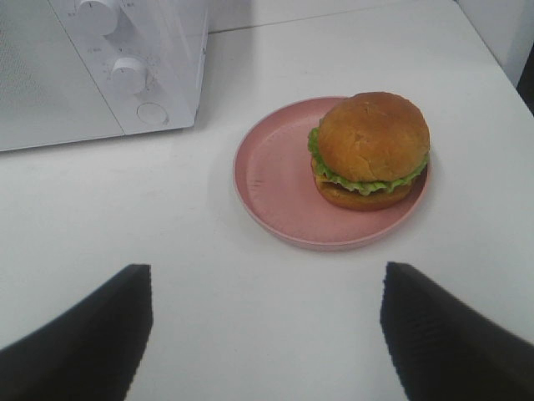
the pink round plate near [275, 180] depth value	18.4 inches
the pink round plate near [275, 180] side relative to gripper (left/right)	right
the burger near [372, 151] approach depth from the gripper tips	9.6 inches
